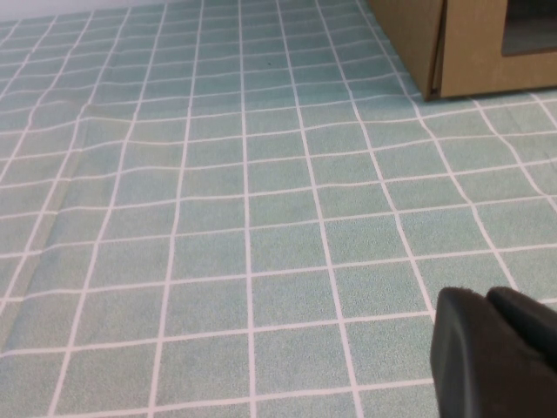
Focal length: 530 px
- Estimate the distance between the camera and the spot at column 486, row 395. Reply in plain English.
- The estimated depth of the spot at column 486, row 395 from the camera is 7.6cm.
- Estimate the distance between the camera and the spot at column 23, row 345. Reply in plain English.
- The estimated depth of the spot at column 23, row 345 from the camera is 27.6cm.
- Estimate the distance between the camera and the spot at column 475, row 279. Reply in plain English.
- The estimated depth of the spot at column 475, row 279 from the camera is 28.7cm.
- Estimate the distance between the camera and the spot at column 280, row 249. Reply in plain English.
- The estimated depth of the spot at column 280, row 249 from the camera is 31.5cm.
- Estimate the distance between the camera and the spot at column 107, row 66. Reply in plain English.
- The estimated depth of the spot at column 107, row 66 from the camera is 53.6cm.
- Estimate the distance between the camera and the spot at column 16, row 256. Reply in plain English.
- The estimated depth of the spot at column 16, row 256 from the camera is 32.9cm.
